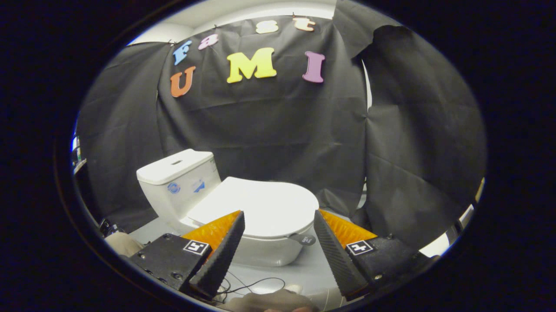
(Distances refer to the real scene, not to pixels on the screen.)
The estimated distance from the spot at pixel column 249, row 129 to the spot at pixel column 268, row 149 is 224 mm.
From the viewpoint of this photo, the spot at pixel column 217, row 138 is 1064 mm away.
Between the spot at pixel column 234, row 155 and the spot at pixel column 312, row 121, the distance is 686 mm.
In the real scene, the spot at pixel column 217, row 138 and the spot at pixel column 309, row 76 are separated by 892 mm, point to point.
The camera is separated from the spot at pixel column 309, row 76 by 786 mm.
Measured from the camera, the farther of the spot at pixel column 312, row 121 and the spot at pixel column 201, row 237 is the spot at pixel column 312, row 121.
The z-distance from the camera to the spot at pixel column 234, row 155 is 1110 mm.
